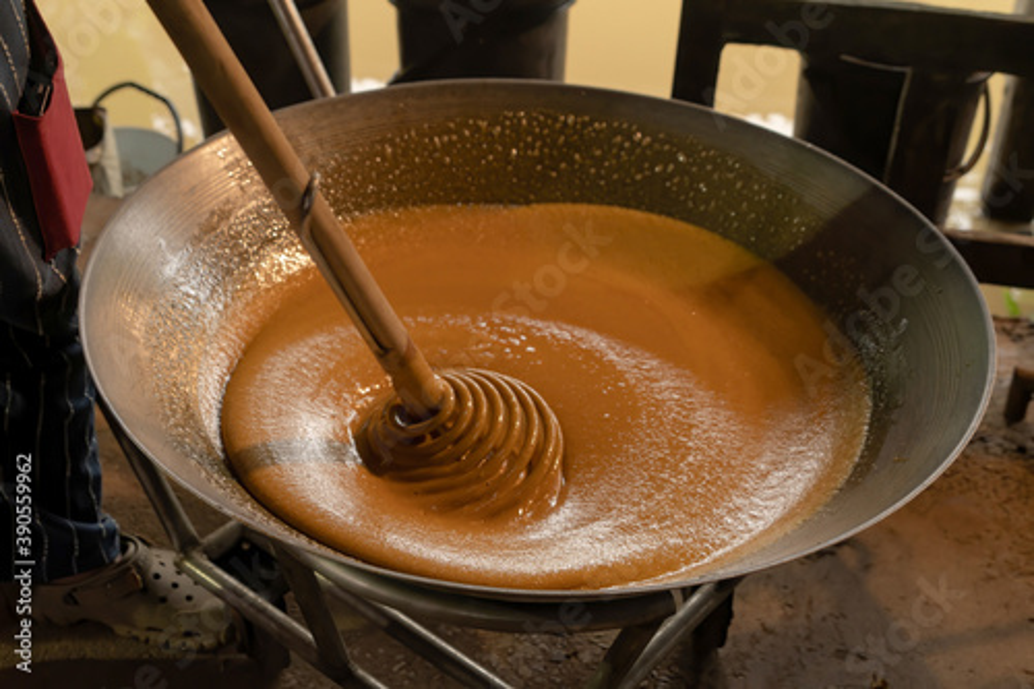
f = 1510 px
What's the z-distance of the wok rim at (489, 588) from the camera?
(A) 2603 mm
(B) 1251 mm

B

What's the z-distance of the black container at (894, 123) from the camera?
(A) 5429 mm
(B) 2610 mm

B

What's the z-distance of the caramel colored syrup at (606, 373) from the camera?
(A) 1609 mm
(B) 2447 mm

A

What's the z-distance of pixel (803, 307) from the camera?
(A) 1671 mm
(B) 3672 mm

A

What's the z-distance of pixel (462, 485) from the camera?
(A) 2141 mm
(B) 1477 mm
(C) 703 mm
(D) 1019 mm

B

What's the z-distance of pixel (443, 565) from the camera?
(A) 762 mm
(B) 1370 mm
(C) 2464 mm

B

